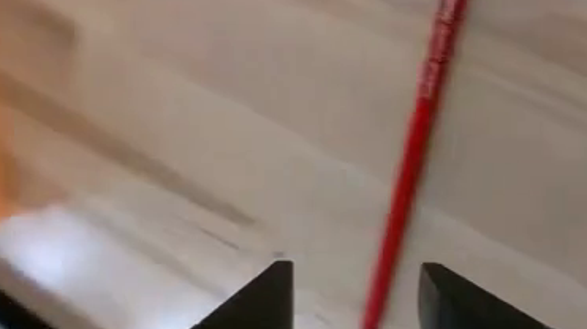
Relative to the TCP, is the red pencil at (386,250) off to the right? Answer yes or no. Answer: yes
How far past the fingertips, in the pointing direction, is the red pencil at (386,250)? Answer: 3 inches
